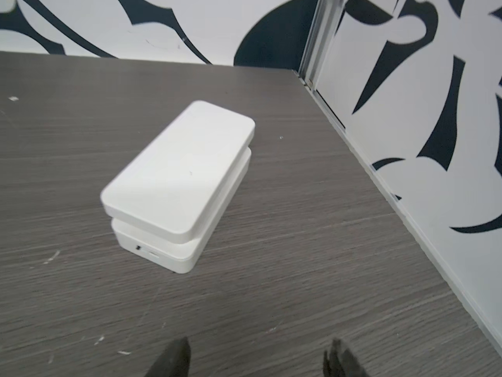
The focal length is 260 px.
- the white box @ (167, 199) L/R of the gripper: left
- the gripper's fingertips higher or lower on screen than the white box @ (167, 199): lower
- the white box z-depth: 182mm
